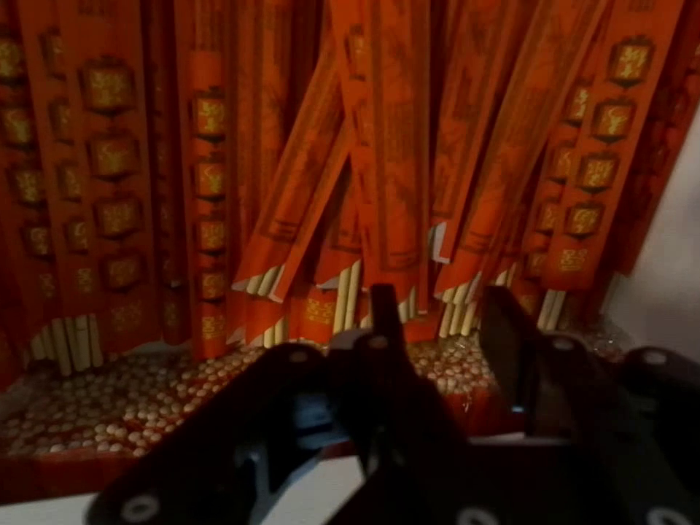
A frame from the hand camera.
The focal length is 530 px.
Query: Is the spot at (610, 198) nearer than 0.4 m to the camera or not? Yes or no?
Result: Yes
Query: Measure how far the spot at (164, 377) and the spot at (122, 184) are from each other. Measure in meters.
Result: 0.098 m
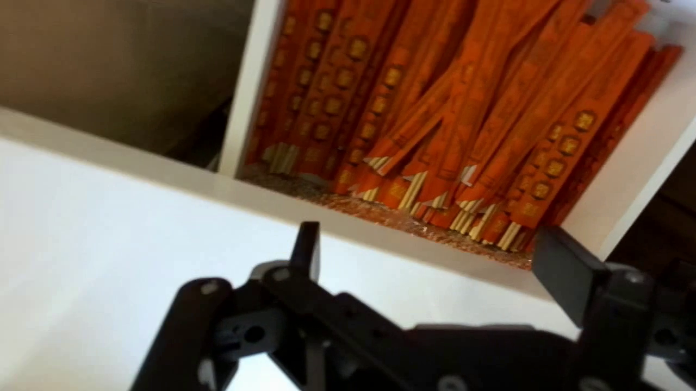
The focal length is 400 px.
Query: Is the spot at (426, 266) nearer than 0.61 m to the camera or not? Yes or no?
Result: Yes
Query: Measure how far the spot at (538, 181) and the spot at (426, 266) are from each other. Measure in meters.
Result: 0.161 m
